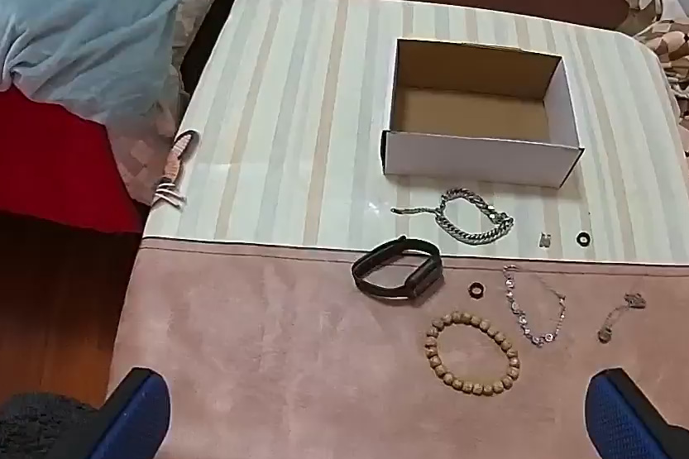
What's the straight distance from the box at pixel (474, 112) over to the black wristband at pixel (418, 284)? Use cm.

21.6 cm

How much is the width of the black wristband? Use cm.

7.5 cm

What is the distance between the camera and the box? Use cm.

52.9 cm

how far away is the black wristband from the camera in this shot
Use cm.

41.5 cm

